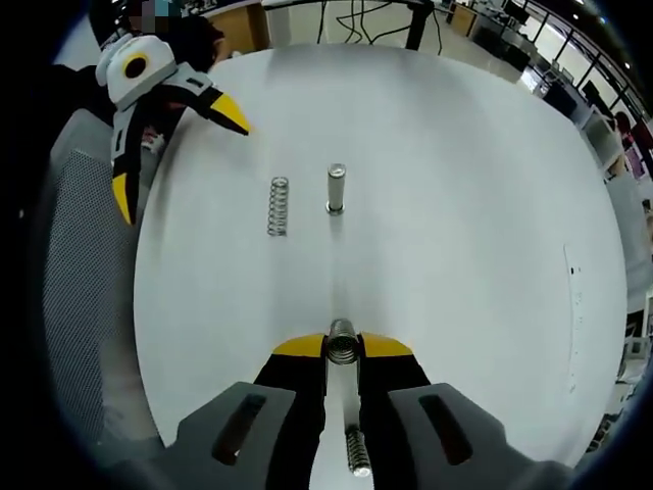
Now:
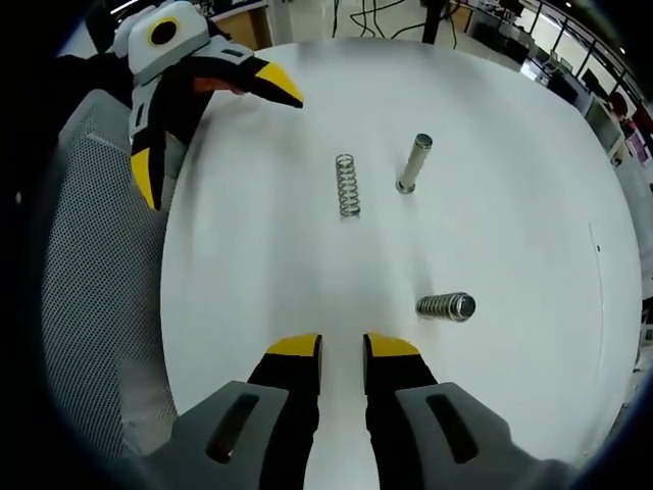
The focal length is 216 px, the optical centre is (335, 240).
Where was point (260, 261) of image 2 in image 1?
[206, 268]
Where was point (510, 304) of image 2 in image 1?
[437, 332]
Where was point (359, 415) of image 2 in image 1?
hidden
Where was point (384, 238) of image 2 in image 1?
[306, 257]
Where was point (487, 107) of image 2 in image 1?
[457, 121]
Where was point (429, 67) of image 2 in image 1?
[402, 78]
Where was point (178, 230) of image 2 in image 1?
[149, 234]
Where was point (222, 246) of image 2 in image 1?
[180, 252]
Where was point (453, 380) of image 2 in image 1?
hidden
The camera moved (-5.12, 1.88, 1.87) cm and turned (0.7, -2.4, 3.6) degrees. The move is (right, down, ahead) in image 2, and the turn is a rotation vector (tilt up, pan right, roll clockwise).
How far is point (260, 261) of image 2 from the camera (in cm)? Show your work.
In image 1: (206, 268)
Lens distortion: too large to triangulate
Depth ≈ 15.6 cm
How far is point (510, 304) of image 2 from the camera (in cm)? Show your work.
In image 1: (437, 332)
Lens distortion: too large to triangulate
Depth ≈ 13.3 cm
